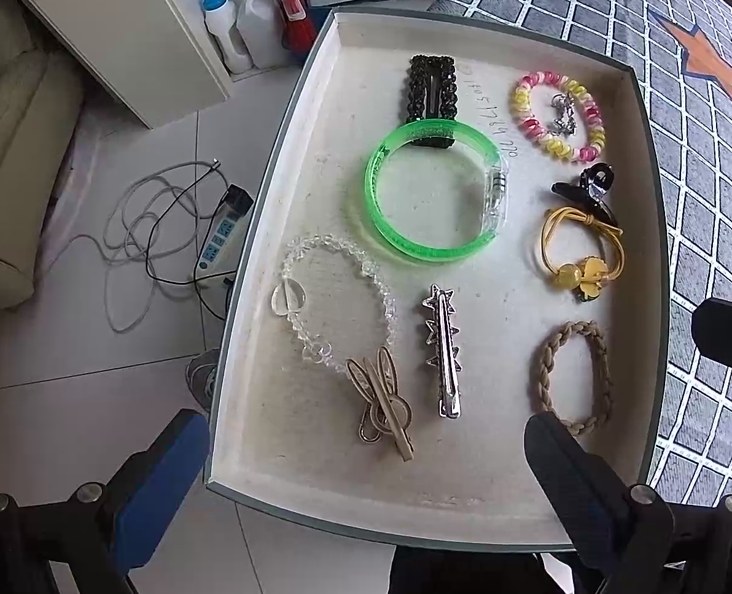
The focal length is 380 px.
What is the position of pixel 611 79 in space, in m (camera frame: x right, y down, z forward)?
(0.174, -0.156, 0.194)

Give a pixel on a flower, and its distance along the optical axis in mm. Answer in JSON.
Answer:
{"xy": [579, 252], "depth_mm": 190}

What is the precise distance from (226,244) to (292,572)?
0.78 m

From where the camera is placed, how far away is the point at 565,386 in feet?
0.58

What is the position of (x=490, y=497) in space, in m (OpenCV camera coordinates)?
(0.065, 0.105, 0.171)

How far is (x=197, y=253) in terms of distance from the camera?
83.1 cm

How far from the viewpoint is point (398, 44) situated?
223 millimetres

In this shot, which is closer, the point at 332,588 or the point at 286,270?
the point at 286,270

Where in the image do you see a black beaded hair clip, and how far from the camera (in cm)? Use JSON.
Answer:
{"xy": [431, 99], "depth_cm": 20.7}

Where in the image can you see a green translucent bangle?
(433, 204)

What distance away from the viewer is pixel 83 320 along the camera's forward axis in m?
0.83

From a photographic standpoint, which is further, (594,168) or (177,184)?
(177,184)

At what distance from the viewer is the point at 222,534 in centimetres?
71.5

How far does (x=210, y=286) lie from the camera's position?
2.662 ft

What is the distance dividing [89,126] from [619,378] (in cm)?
146.4

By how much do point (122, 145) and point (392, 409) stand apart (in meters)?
1.20

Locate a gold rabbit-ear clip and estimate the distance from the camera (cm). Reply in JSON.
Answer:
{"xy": [383, 407], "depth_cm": 17.9}

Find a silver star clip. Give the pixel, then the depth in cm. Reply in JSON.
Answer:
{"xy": [443, 357], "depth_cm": 17.9}

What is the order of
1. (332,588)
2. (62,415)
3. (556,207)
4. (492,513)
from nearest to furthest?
(492,513) < (556,207) < (332,588) < (62,415)

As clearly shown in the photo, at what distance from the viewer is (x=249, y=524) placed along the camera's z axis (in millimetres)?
717

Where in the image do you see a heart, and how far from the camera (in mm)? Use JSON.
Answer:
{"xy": [328, 296], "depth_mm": 196}

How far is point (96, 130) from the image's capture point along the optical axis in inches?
37.16

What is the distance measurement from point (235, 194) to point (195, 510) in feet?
2.51
